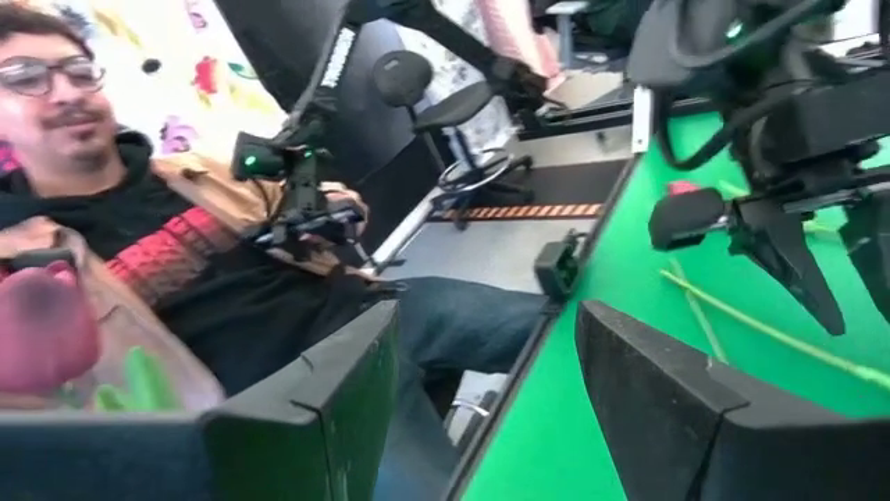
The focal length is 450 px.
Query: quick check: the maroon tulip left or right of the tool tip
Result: left
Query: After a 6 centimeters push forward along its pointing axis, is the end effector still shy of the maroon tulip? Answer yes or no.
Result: no
